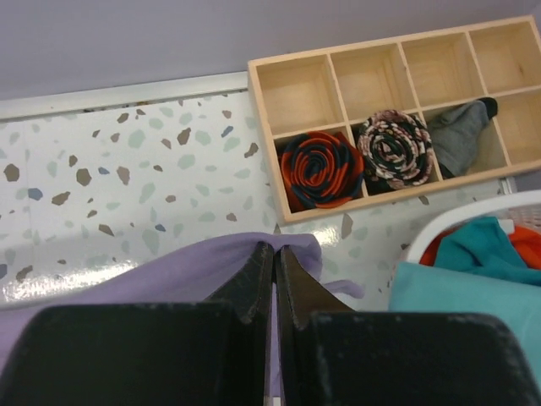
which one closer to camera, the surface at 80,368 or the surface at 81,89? the surface at 80,368
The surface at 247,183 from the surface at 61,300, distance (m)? about 0.215 meters
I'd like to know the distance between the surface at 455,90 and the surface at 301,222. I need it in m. about 0.220 meters
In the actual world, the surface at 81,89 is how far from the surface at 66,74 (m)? about 0.026 meters
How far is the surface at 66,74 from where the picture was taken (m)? about 0.325 meters
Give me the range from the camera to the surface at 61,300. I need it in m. about 0.320 meters
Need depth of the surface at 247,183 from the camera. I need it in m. about 0.353 meters
